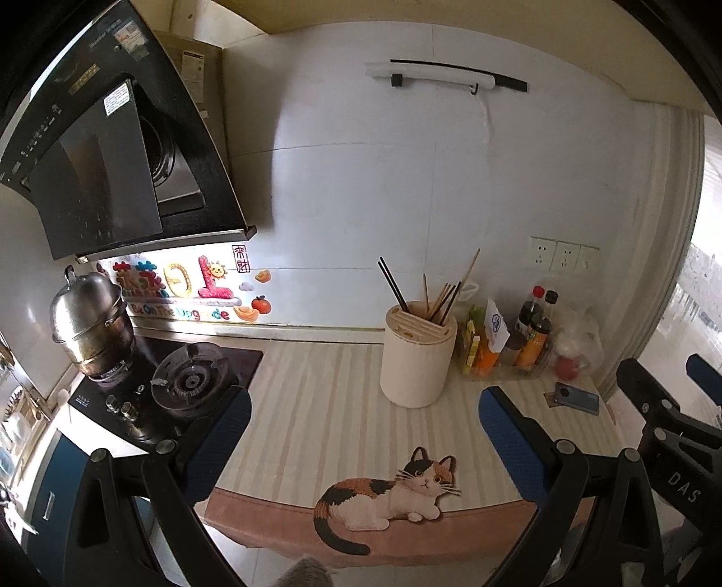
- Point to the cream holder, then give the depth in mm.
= (418, 361), 523mm
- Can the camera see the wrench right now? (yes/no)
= no
